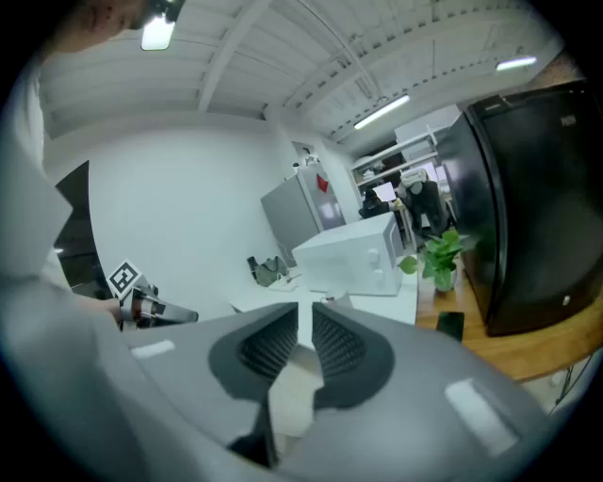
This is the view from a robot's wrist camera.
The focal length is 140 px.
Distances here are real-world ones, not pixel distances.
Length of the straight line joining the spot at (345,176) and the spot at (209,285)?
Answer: 3.25 meters
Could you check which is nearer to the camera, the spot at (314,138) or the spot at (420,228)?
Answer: The spot at (420,228)
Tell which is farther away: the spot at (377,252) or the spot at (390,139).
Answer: The spot at (390,139)
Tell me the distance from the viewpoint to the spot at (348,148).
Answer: 3.63 meters
